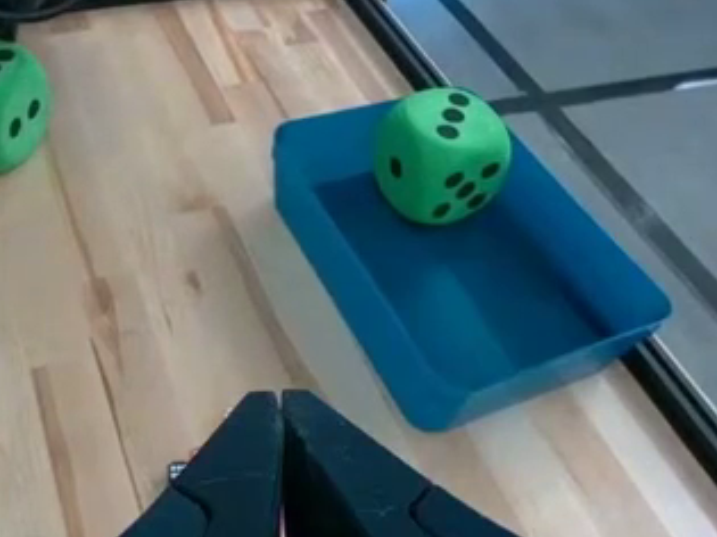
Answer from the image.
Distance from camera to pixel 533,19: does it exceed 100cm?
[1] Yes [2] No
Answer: [1]
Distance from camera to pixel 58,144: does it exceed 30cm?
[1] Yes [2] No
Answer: [1]
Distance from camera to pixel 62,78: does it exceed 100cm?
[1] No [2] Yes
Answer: [1]
